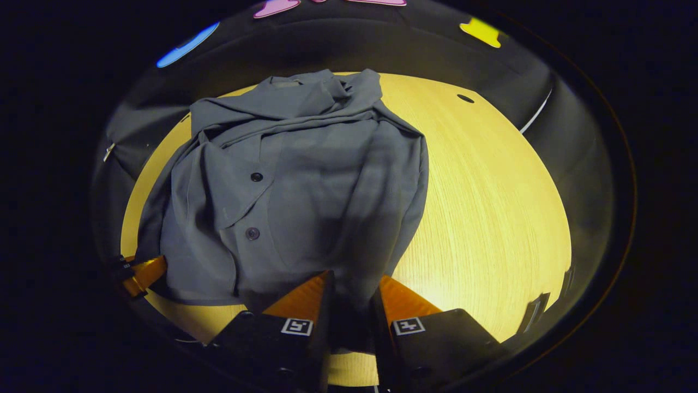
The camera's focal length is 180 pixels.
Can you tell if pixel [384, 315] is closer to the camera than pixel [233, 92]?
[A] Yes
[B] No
[A] Yes

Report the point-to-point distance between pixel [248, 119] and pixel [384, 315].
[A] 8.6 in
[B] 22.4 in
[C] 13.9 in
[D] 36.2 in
[C] 13.9 in

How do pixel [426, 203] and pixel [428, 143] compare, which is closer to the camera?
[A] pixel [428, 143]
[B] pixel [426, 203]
[B] pixel [426, 203]

